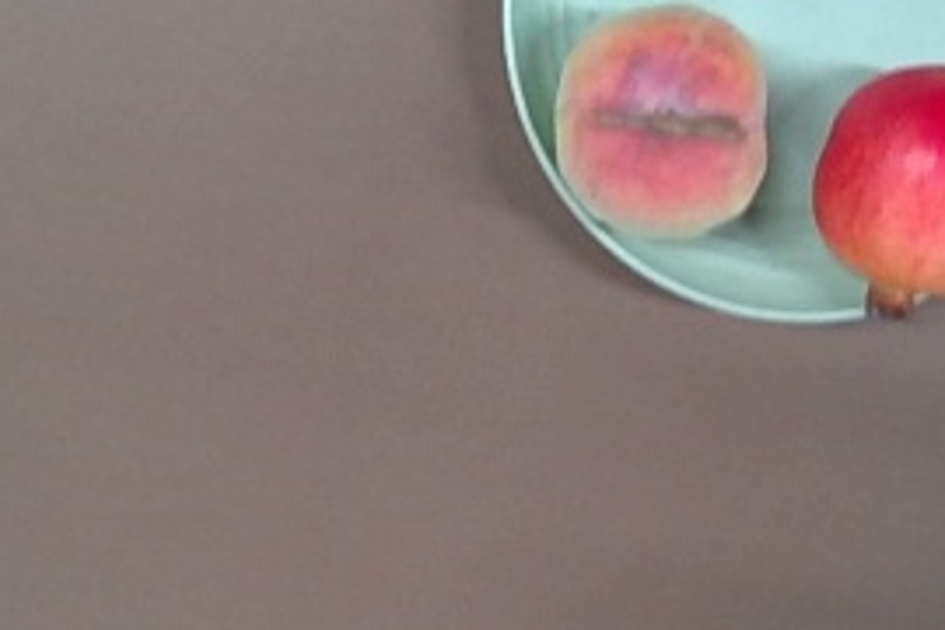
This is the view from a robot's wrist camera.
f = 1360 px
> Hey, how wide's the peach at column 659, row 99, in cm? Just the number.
7.1
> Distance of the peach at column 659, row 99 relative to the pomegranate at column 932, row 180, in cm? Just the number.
9.4
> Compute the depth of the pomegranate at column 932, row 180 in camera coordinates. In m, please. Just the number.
0.446
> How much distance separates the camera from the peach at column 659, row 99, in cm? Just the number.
45.0
